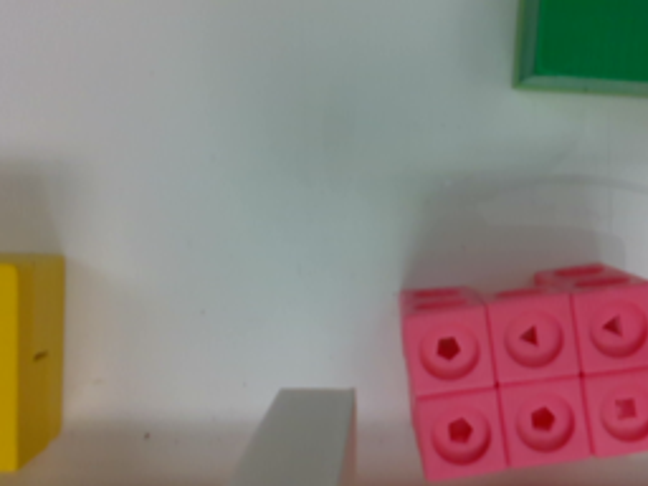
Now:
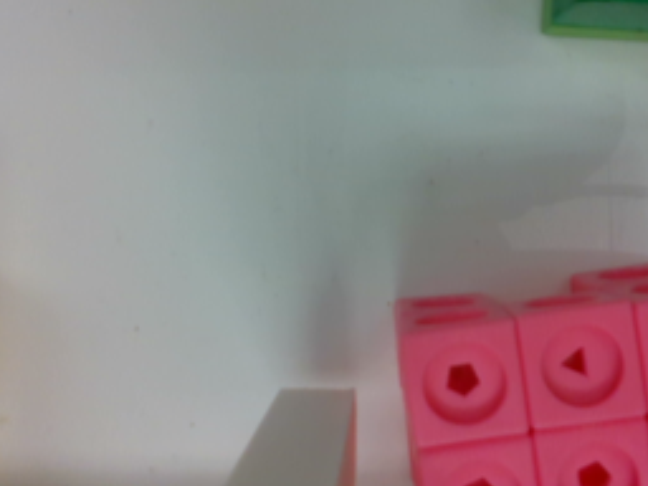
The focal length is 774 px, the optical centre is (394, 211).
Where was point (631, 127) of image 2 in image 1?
[580, 160]
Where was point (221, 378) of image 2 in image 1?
[266, 349]
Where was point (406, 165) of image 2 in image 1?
[408, 188]
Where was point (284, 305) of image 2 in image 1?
[315, 294]
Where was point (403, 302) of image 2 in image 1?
[406, 292]
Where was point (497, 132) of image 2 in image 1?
[478, 164]
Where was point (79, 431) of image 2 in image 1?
[159, 389]
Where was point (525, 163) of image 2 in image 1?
[499, 187]
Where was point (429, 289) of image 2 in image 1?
[425, 283]
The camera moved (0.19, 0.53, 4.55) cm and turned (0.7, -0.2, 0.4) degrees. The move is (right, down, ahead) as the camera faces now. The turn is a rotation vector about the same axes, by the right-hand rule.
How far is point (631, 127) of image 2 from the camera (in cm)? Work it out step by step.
In image 1: (580, 160)
Lens distortion: small
Without the rotation = (580, 160) rotated by (-0.7, 0.2, -0.4) degrees = (582, 168)
Shift in x = 582 - 631 = -49 px
Pixels from centre = 582 - 394 = 188 px
Depth = (focal length × move right - pixels from centre × move ahead) / shift = (774 × 0.19 - 188 × 4.55) / (-49) = (147.06 - 855.4) / (-49) = -708.34 / (-49) = 14.5 cm
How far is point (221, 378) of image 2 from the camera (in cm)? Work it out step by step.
In image 1: (266, 349)
Lens distortion: small
Without the rotation = (266, 349) rotated by (-0.7, 0.2, -0.4) degrees = (269, 360)
Shift in x = 269 - 221 = 48 px
Pixels from centre = 269 - 394 = -125 px
Depth = (focal length × move right - pixels from centre × move ahead) / shift = (774 × 0.19 - (-125) × 4.55) / 48 = (147.06 - (-568.75)) / 48 = 715.81 / 48 = 14.9 cm
